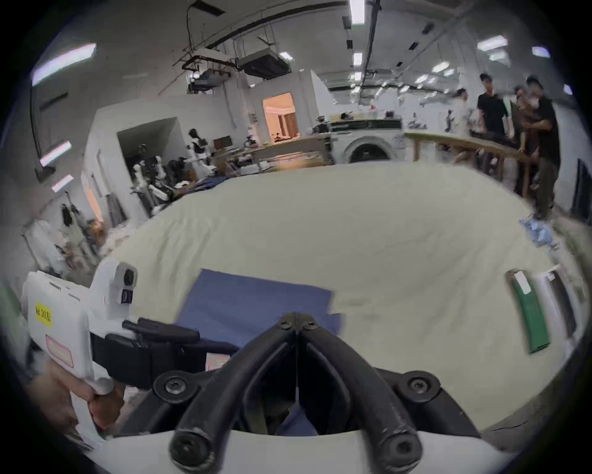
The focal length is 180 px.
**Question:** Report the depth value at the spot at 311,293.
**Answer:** 0.25 meters

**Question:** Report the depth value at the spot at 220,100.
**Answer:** 4.56 meters

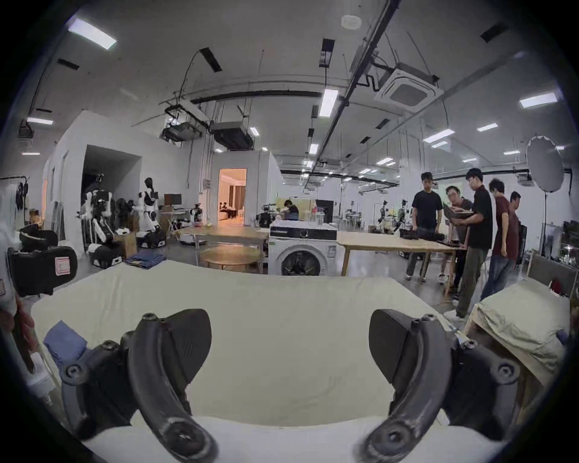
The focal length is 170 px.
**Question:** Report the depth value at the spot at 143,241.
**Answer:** 2.79 meters

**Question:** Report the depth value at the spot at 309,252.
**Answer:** 1.46 meters

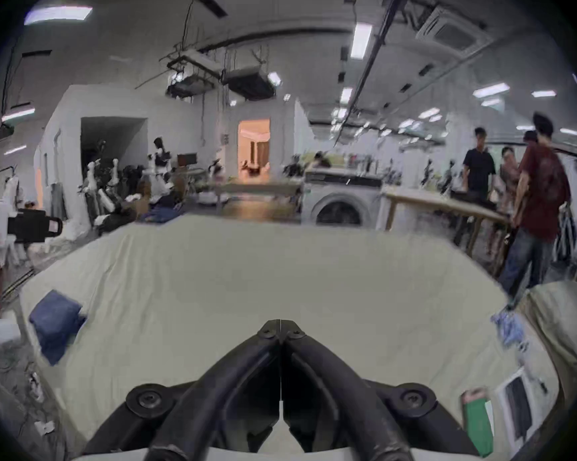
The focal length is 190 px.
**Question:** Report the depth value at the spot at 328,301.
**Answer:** 0.45 meters

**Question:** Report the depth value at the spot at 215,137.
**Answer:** 5.33 meters

